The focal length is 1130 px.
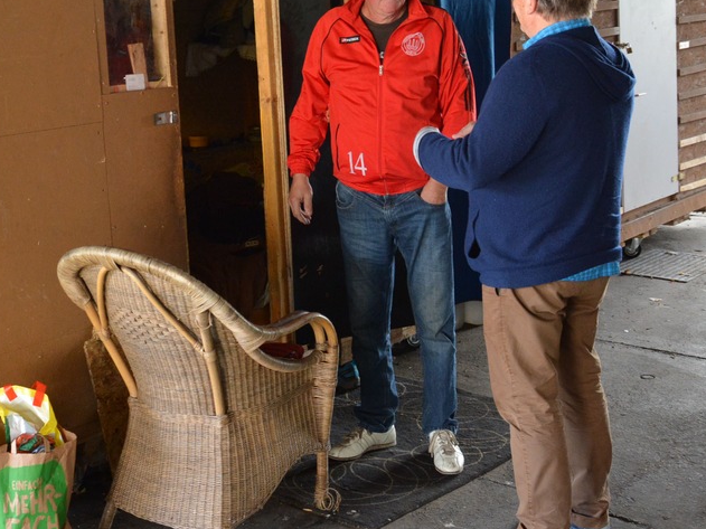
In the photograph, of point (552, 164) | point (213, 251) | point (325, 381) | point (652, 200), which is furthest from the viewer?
point (652, 200)

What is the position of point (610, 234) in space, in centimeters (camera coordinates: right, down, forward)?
(75, -9, 340)

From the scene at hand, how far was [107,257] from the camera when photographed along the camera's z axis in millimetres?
3349

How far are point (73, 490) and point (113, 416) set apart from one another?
0.32 meters

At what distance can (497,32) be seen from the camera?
5.97 metres

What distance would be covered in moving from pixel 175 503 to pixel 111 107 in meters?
1.45

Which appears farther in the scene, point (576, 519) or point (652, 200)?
point (652, 200)

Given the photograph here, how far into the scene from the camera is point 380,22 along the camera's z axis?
4.20m

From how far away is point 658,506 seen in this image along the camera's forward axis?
4.10 meters

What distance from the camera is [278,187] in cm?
488

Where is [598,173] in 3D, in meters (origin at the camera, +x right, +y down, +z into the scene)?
(0.70, -0.26, 3.30)

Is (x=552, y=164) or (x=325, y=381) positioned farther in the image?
(x=325, y=381)

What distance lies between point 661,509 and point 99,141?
236 centimetres

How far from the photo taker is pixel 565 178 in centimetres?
327

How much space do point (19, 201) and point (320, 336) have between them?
45.1 inches

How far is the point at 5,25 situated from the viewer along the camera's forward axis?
3695 mm

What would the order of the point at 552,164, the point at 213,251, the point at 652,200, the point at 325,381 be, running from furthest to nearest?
the point at 652,200 > the point at 213,251 > the point at 325,381 > the point at 552,164

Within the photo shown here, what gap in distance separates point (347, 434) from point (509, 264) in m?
1.62

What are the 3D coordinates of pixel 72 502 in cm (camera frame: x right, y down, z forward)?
(-104, 89, 416)

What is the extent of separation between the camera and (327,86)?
4383mm

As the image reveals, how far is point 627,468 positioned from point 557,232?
4.85 ft

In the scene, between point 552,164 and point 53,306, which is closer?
point 552,164

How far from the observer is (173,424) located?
368 cm
